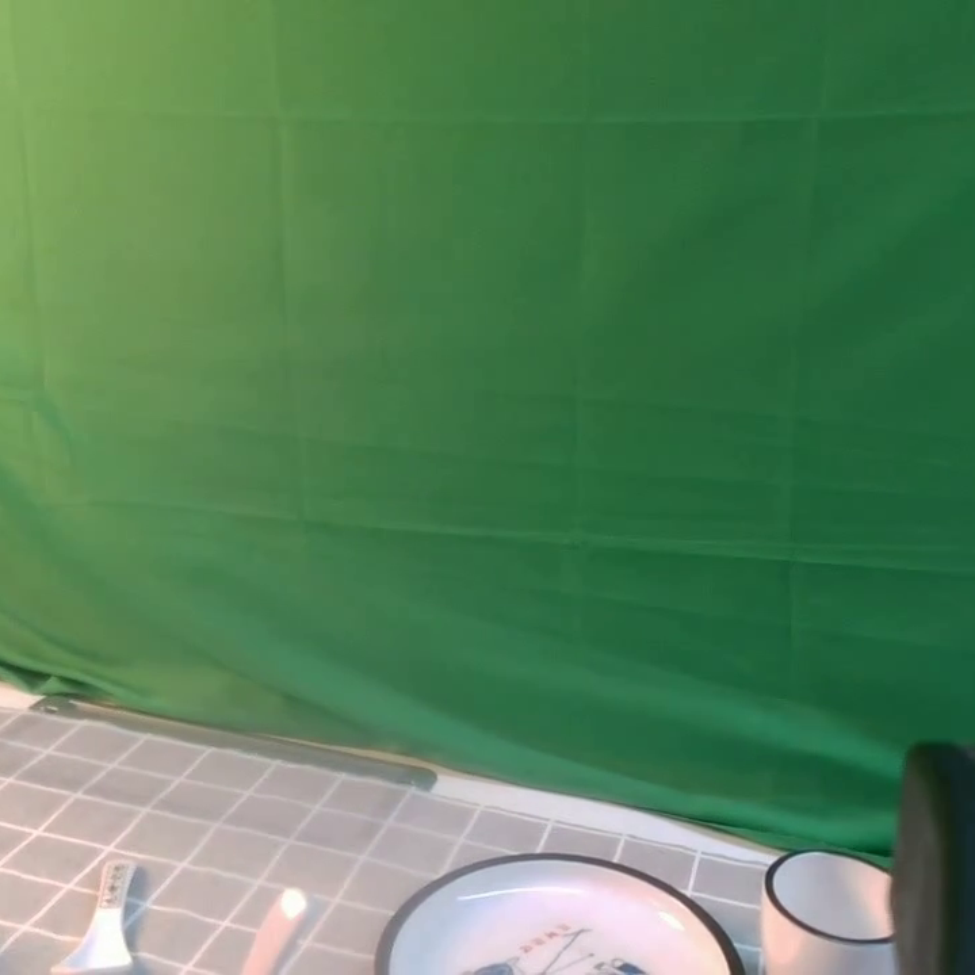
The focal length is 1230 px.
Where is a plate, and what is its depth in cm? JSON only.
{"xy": [543, 912], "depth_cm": 70.2}
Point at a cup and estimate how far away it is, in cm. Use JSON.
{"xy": [826, 889], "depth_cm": 65.4}
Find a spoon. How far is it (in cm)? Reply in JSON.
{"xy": [285, 916], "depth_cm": 68.3}
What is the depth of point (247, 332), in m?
0.783
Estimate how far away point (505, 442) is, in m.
0.764
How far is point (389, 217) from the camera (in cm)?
73.5
